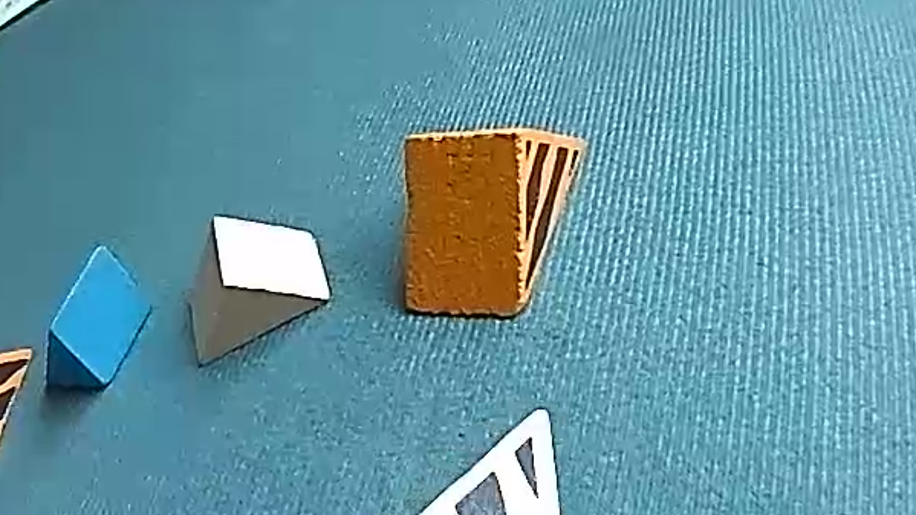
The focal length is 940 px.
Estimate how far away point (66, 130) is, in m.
0.36
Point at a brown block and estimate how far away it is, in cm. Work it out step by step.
Position in the image: (485, 197)
Edges: (494, 129), (494, 315)
Size in pixels = 315 - 129 = 186 px
True size ~ 4.1 cm
Distance = focal length * true size / size in pixels = 940 * 4.1 / 186 = 20.7 cm
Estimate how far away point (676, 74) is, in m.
0.24
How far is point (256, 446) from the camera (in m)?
0.21
